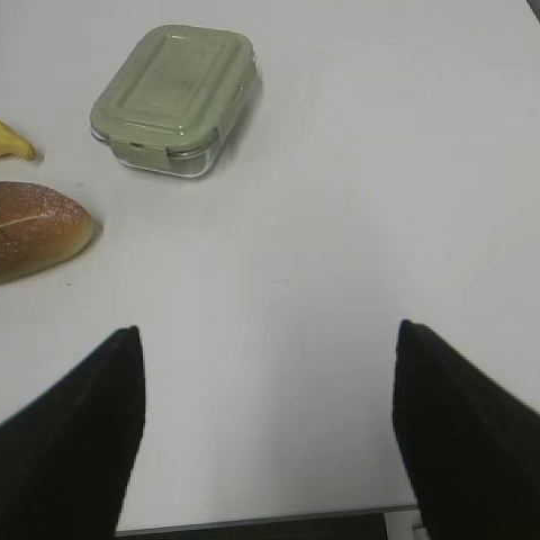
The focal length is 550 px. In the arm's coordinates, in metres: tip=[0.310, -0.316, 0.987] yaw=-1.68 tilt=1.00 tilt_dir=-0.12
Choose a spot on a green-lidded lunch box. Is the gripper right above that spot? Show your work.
Green-lidded lunch box: pixel (167, 111)
Spot straight below the gripper: (254, 515)
Error right in the image ≈ -0.067 m
Error up in the image ≈ 0.269 m
Image right, in the arm's axes = (cos(yaw), sin(yaw)) = (cos(-1.68), sin(-1.68)) = (-0.109, -0.994)
Image up, in the arm's axes = (-sin(yaw), cos(yaw)) = (0.994, -0.109)
Move = error right × image right + error up × image up = -0.067 × (-0.109, -0.994) + 0.269 × (0.994, -0.109) = (0.275, 0.037) m
New position = tip + move = (0.310, -0.316) + (0.275, 0.037) = (0.585, -0.279) m
Length of the move = √(0.275² + 0.037²) = 0.277 m
Lined up (within 0.02 m)? 0.277 ≥ 0.02, so no
